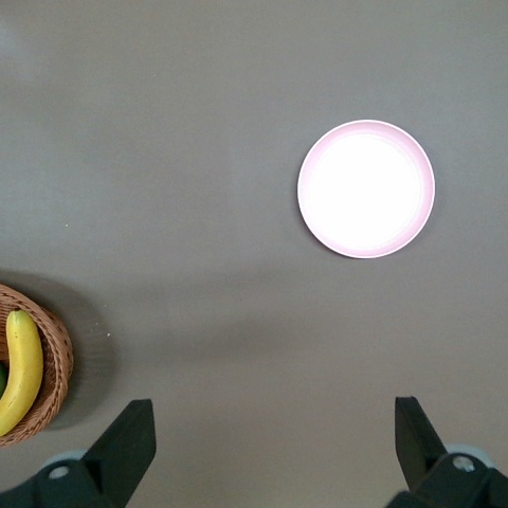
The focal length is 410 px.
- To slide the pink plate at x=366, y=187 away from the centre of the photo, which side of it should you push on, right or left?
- Left.
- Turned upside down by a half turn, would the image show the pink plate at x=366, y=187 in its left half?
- Yes.
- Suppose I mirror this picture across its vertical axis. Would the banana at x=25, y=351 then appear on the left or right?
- Right.
